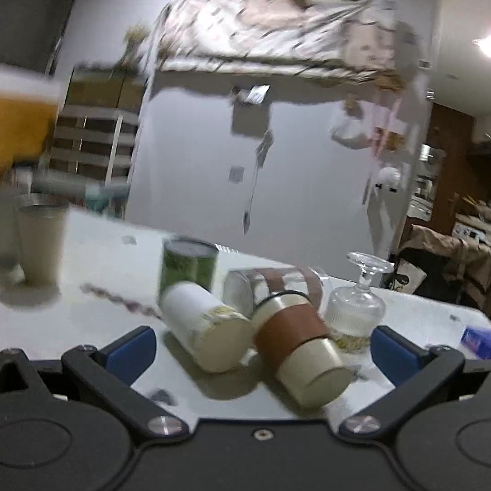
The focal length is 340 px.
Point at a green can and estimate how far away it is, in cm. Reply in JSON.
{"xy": [190, 258], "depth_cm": 38.6}
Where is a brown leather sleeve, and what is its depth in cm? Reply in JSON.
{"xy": [298, 324], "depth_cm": 29.8}
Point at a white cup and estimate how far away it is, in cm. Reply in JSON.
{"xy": [38, 256], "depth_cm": 35.5}
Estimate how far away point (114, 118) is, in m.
1.104
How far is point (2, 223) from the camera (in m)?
0.355
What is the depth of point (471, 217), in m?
2.615
